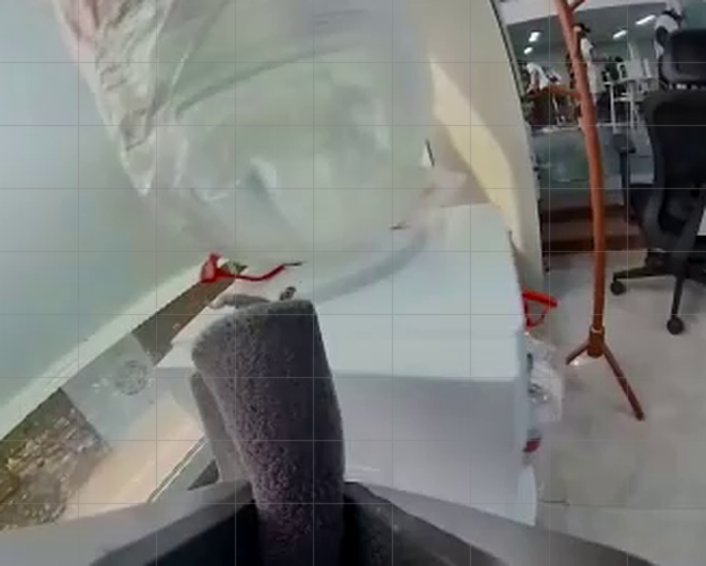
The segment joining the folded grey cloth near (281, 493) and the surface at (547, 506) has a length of 1.05m.
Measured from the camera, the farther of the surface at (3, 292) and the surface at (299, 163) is the surface at (3, 292).
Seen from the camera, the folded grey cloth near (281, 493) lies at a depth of 0.08m.
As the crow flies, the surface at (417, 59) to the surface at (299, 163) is 0.10m.
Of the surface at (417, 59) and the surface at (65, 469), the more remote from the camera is the surface at (65, 469).
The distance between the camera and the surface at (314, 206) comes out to 0.20m.
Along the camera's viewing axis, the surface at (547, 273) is 1.85m out.
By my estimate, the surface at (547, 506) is 0.75m from the camera.
